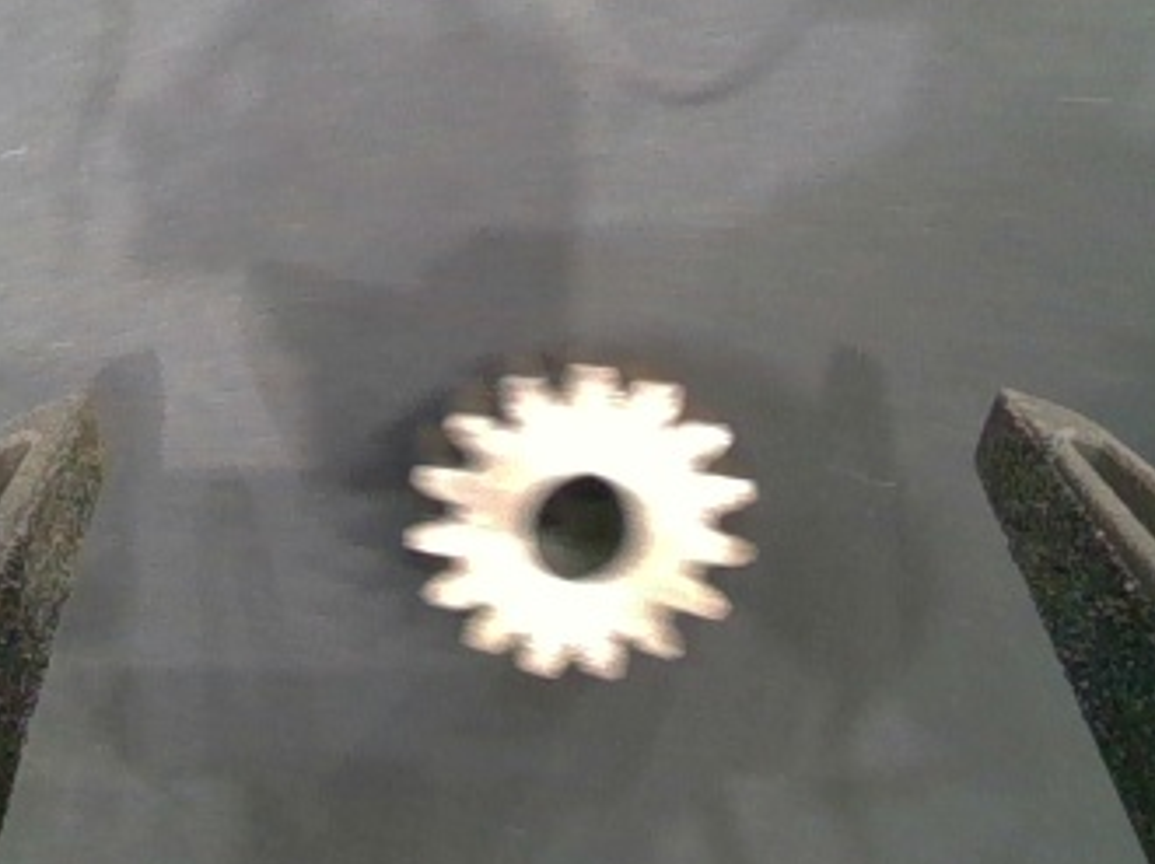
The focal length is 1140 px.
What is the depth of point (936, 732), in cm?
18.1
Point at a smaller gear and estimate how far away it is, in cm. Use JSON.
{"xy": [579, 536], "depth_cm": 15.0}
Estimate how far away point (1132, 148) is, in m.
0.15
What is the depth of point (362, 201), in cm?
15.7
